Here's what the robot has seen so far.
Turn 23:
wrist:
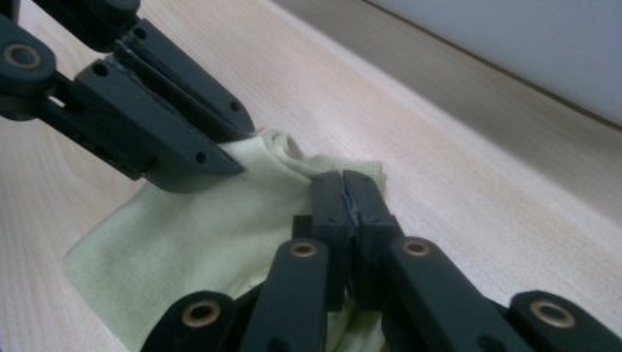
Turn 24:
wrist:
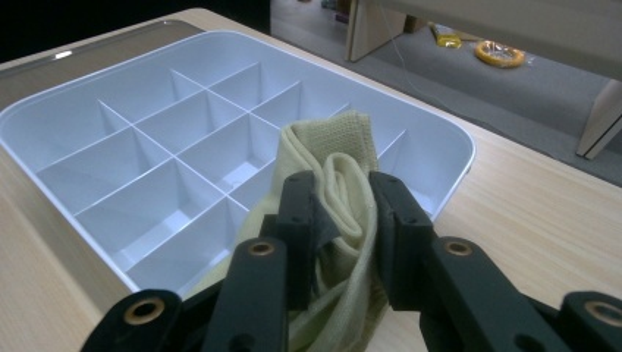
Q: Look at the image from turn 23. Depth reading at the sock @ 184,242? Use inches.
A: 4.0 inches
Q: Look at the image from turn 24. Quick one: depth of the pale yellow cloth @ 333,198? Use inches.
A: 3.8 inches
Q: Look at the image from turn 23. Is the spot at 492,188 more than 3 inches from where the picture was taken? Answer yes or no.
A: yes
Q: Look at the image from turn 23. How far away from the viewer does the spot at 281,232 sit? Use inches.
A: 4.0 inches
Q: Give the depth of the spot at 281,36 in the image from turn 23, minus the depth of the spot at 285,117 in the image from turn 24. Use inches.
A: -6.3 inches
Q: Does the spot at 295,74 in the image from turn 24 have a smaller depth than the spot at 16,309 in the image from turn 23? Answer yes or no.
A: no
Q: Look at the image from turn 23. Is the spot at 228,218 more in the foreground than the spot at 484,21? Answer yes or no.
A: yes
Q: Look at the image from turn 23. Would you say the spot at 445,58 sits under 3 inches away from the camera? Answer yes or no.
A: no
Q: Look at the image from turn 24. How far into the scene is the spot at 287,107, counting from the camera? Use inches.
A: 13.2 inches
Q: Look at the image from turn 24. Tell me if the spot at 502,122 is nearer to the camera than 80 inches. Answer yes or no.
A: yes
